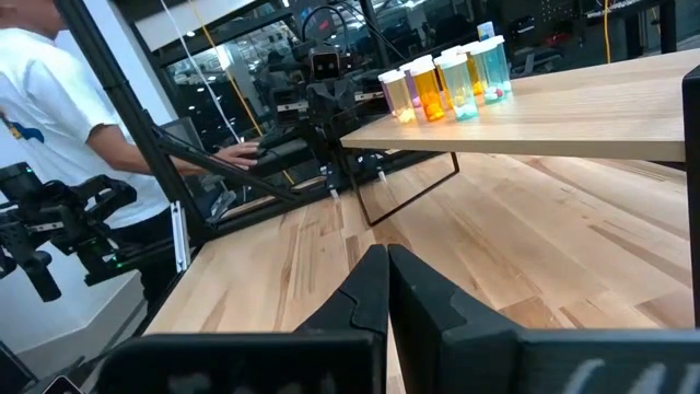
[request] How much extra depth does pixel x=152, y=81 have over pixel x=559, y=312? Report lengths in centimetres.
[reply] 303.7
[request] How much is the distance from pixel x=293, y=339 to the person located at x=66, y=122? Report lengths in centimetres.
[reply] 104.2
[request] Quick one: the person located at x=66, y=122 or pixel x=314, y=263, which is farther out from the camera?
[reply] person located at x=66, y=122
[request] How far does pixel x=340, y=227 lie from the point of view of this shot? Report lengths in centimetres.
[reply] 59.4
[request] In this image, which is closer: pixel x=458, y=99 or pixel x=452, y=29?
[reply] pixel x=458, y=99
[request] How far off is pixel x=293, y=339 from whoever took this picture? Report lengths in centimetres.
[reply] 3.5
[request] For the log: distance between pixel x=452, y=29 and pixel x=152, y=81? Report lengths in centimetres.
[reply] 294.0
